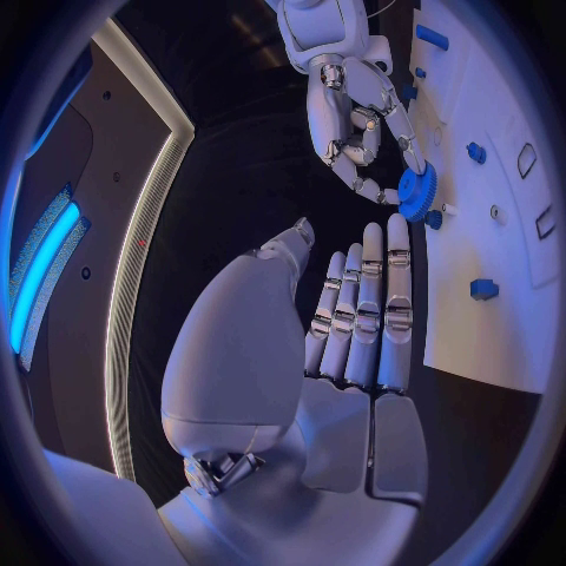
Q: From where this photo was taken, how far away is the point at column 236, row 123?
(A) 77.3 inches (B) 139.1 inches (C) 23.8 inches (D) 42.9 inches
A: (D)
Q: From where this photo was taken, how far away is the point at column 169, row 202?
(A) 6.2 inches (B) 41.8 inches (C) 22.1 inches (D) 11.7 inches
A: (B)
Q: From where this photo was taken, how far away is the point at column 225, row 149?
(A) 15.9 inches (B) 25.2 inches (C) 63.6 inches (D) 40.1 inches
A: (D)
